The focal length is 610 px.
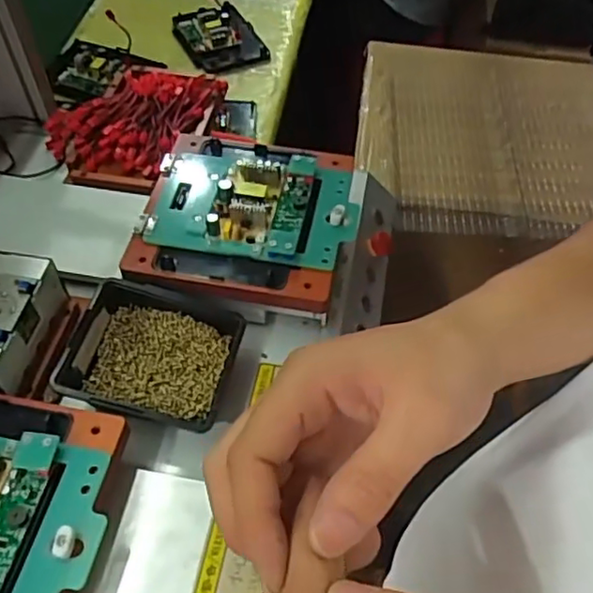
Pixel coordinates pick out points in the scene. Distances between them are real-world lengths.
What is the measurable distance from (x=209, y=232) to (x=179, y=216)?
0.038 m

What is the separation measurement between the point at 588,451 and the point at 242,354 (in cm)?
37.3

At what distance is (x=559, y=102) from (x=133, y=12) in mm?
834

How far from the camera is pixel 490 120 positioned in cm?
96.5

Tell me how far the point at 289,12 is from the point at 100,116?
1.952ft

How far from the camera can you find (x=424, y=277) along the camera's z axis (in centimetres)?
82.6

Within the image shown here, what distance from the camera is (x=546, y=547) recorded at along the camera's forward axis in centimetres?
28.3

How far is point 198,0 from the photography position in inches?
50.82

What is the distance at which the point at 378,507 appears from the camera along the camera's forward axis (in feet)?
0.719

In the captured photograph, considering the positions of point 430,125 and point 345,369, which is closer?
point 345,369

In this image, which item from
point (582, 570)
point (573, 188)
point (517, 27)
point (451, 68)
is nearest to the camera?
point (582, 570)

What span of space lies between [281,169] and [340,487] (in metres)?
0.452

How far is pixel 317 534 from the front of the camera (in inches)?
8.61

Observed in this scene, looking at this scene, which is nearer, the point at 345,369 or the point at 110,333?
the point at 345,369

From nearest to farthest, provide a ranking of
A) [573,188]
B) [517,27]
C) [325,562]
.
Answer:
[325,562] < [573,188] < [517,27]

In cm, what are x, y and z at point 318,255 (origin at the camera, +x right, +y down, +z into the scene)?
(2.1, -3.9, 57.9)

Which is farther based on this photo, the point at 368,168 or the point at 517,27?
the point at 517,27

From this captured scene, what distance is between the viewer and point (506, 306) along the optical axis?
0.985 feet

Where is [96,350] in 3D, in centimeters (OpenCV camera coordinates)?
(-18.3, 4.9, 55.8)

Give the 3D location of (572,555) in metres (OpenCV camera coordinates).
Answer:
(0.121, 0.113, 0.268)

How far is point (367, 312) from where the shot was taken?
0.655m

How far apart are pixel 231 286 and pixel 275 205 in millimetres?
103

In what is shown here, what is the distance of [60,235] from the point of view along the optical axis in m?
0.637
